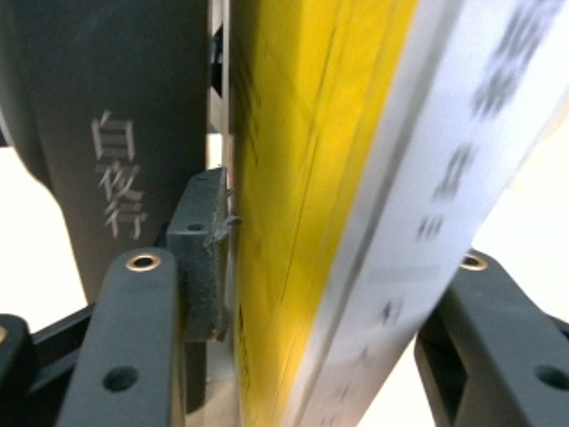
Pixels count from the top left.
the spot at pixel <159, 146> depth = 3.5 inches
3D distance between the spot at pixel <198, 377> and the spot at pixel <402, 402> = 3.7 inches
farther one between the spot at pixel <402, 402> and the spot at pixel <96, 150> = the spot at pixel <402, 402>
spatial distance the spot at pixel <96, 150> to the spot at pixel <159, 146> = 0.6 inches
point-to-point distance the spot at pixel <63, 24>–the spot at pixel <69, 269> = 7.3 inches
depth to the spot at pixel <195, 65> = 3.2 inches
closer to camera (the spot at pixel <69, 269> vs the spot at pixel <63, 24>) = the spot at pixel <63, 24>
